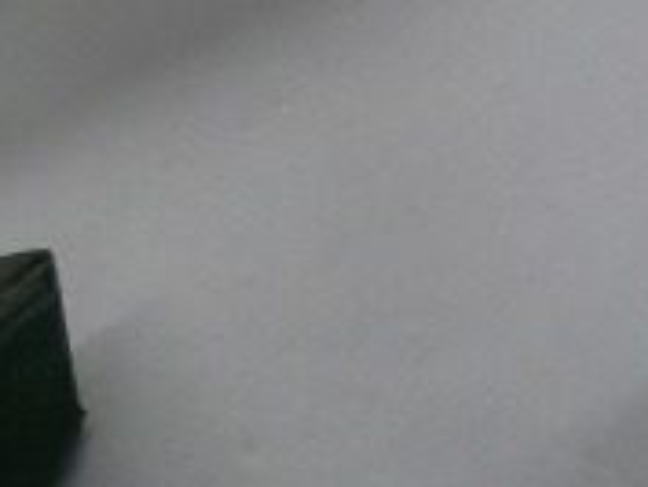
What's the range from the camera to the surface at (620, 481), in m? ~0.090 m
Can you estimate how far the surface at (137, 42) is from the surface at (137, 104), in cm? ~1.1 cm
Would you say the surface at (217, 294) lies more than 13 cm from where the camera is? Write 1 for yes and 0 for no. 0
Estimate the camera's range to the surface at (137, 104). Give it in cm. ~12.0 cm
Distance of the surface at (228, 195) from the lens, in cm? ~11.2 cm
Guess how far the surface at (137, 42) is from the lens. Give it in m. ~0.125 m
